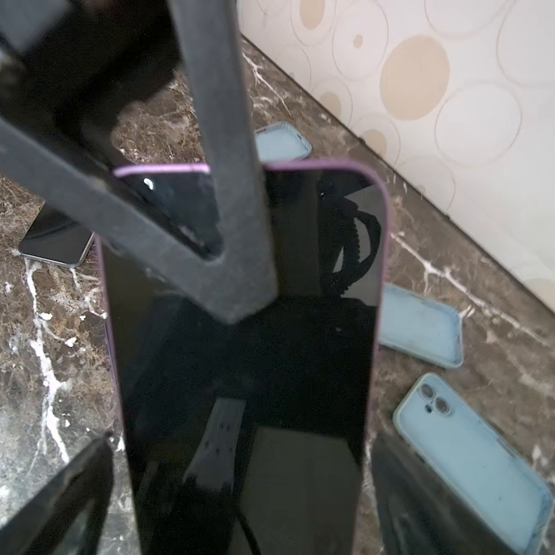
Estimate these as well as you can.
The straight-line distance between the gripper tips and the phone located at <43, 241> is 35.7 cm.
The lateral shift required before the jaws line up with the light blue case located at <456, 442> is 22.1 cm right.
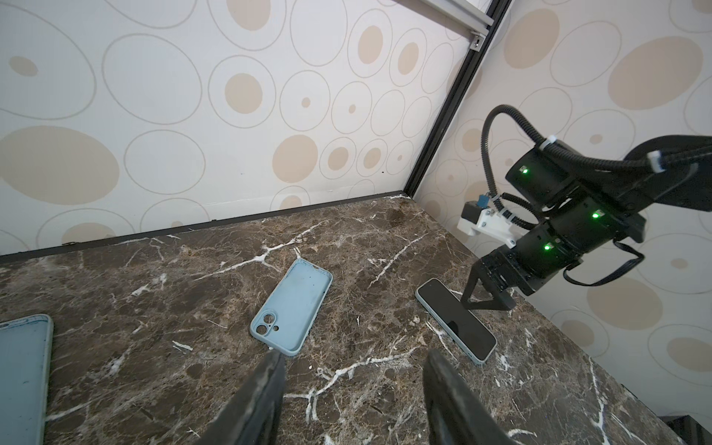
The straight-line distance between the gripper tips and the phone case located at <285, 316> is 30.0 cm.
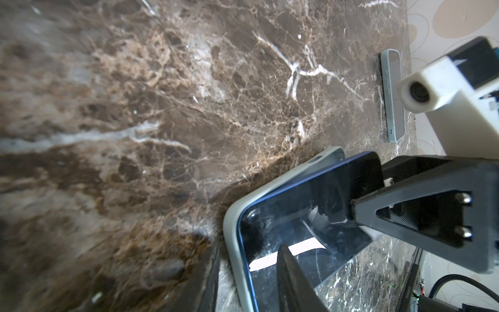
The straight-line distance between the gripper tips and the blue phone located at <300, 217> is 4.8 cm.
